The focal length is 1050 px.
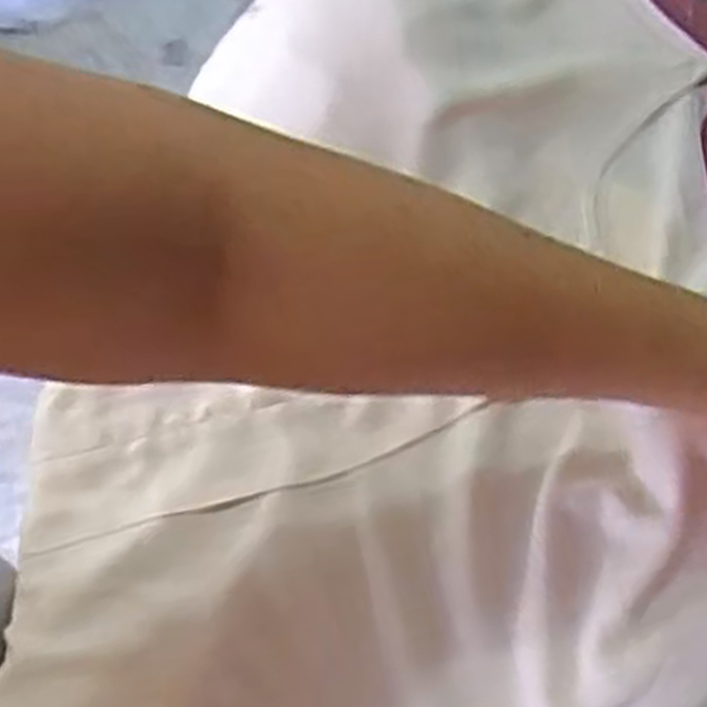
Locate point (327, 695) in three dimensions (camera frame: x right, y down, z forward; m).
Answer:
(-0.012, 0.156, 0.483)

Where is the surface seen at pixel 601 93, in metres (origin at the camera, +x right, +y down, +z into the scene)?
(0.132, -0.138, 0.545)

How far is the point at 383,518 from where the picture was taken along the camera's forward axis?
0.506m

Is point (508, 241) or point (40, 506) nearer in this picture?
point (508, 241)

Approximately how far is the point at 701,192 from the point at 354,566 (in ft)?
0.825

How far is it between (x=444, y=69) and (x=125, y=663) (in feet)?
1.102

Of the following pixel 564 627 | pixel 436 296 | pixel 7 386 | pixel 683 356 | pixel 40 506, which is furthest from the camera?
pixel 7 386

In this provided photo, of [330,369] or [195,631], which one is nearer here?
[330,369]

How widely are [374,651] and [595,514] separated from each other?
120 mm

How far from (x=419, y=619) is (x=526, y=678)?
56mm

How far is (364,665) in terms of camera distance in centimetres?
48.6

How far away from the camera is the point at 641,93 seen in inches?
21.37

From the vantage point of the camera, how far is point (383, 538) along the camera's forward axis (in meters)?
0.503

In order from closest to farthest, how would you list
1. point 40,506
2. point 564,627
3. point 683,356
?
point 683,356, point 564,627, point 40,506

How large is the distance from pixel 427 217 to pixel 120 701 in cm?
30.0

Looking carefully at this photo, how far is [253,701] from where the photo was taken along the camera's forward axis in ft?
1.597

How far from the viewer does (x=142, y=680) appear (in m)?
0.498

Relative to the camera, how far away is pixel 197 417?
53.8 centimetres

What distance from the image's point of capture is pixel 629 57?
0.547 meters

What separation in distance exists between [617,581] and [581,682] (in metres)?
0.047

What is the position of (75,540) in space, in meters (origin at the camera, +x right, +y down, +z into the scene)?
(-0.135, 0.091, 0.526)

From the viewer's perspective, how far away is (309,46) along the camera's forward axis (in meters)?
0.548

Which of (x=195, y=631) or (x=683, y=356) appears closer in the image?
(x=683, y=356)
